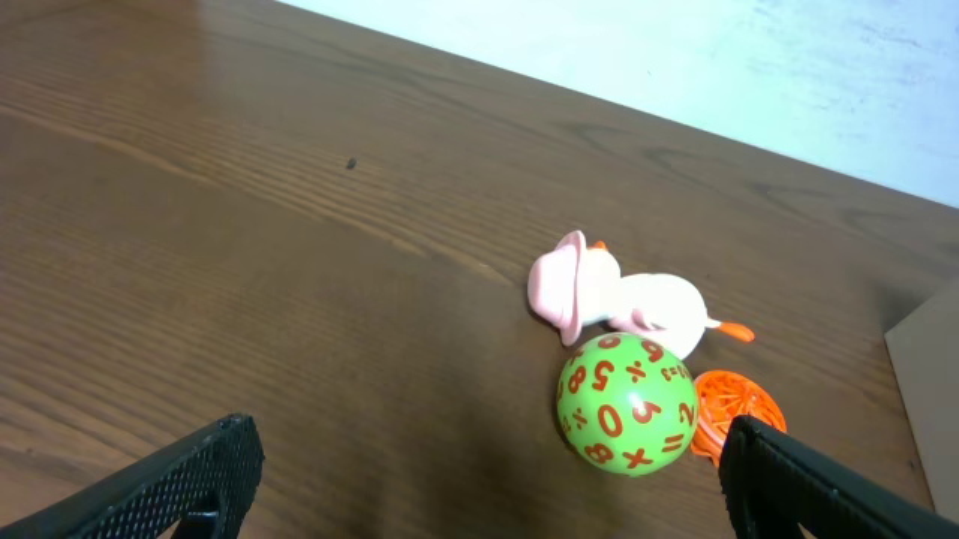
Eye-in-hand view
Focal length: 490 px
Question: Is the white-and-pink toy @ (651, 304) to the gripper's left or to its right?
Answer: Right.

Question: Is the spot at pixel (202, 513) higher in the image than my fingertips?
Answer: No.

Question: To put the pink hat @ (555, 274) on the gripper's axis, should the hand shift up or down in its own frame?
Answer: Down.

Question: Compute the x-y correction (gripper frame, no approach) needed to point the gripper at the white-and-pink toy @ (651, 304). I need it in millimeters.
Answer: Right: 98mm / down: 70mm.

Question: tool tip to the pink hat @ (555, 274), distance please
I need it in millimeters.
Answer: Roughly 197mm.

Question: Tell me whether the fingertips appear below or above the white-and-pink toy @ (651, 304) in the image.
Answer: Below.

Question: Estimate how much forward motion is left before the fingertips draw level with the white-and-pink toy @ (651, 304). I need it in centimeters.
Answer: Roughly 17.4cm.

